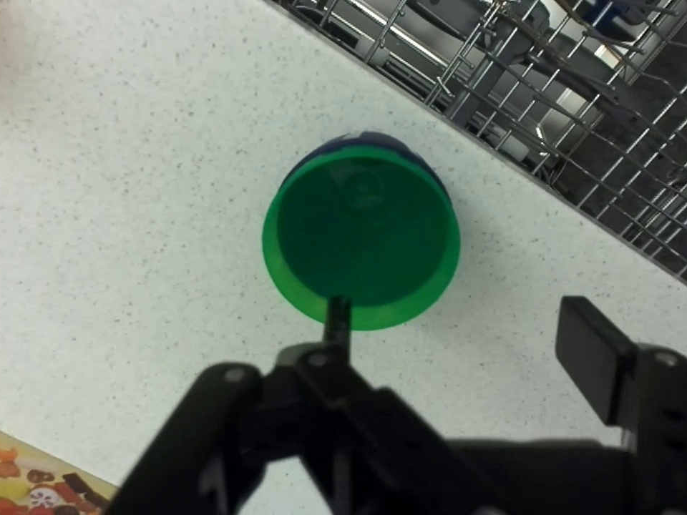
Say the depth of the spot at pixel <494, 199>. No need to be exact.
29 centimeters.
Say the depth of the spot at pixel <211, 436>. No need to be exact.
10 centimeters.
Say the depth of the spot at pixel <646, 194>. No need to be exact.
59 centimeters.
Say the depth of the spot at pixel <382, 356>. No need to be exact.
34 centimeters.
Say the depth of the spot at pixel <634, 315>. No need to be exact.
31 centimeters.
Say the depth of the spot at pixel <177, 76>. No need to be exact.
28 centimeters.
